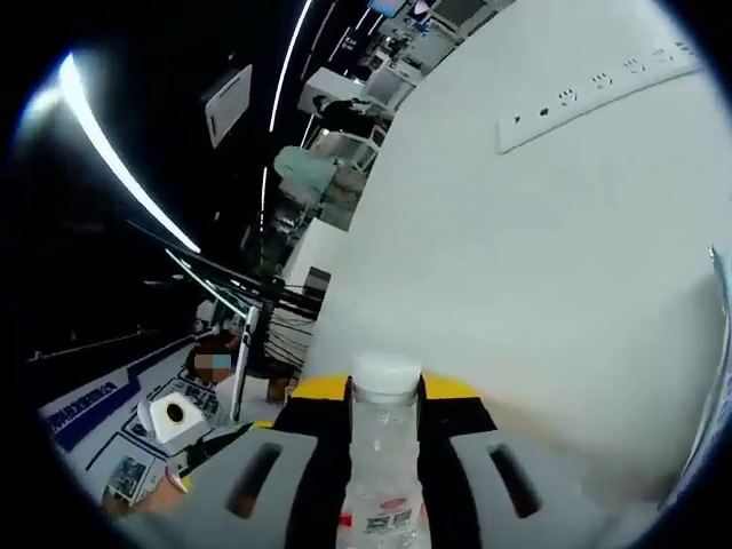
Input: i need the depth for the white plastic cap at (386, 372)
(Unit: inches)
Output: 3.8
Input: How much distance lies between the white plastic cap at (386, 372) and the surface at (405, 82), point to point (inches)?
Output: 113.4
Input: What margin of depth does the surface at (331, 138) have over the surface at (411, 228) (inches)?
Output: 164.4
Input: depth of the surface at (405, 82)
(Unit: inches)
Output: 82.4
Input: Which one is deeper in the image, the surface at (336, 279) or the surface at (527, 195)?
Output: surface at (336, 279)
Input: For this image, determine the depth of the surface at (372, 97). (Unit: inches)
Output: 86.3
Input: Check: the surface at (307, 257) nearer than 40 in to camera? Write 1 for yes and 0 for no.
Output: 0
